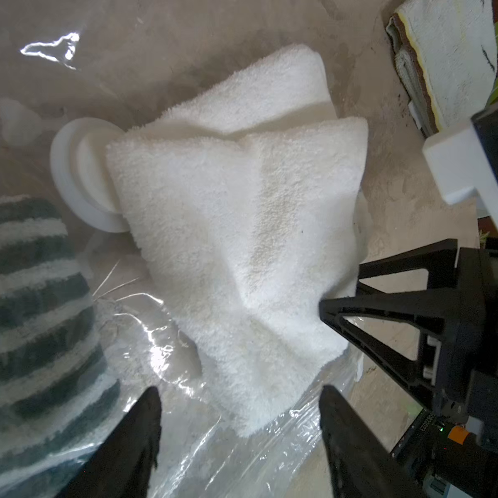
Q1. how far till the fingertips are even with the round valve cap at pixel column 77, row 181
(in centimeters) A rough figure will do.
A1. about 6 cm

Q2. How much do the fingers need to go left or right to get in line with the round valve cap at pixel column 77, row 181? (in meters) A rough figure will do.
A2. left by 0.08 m

